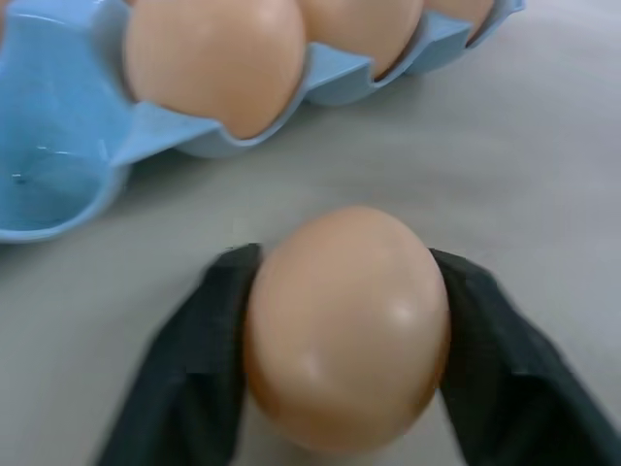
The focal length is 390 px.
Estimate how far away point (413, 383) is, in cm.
6.8
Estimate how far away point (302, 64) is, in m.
0.091
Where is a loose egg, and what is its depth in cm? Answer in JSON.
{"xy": [343, 325], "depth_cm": 6.7}
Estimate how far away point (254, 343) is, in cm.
7.0
